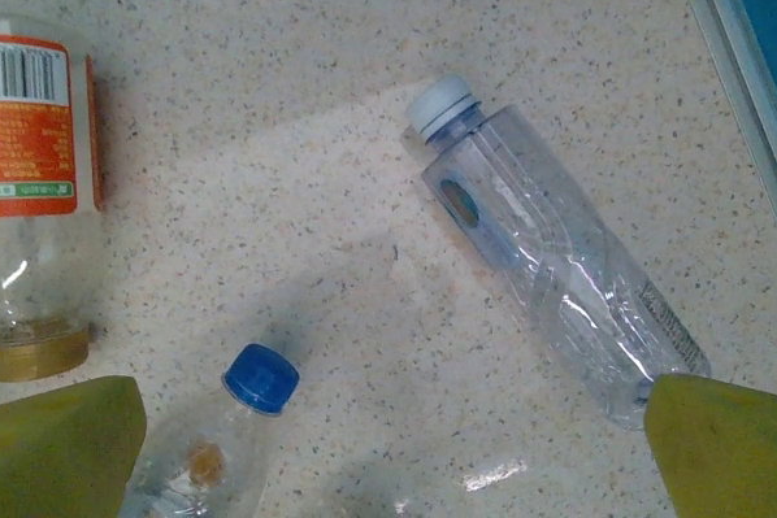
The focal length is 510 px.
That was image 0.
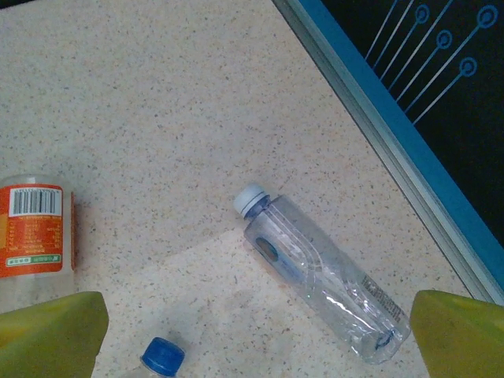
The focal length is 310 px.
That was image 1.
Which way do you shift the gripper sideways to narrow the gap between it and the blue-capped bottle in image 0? Left
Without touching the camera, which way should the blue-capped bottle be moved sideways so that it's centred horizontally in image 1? Left
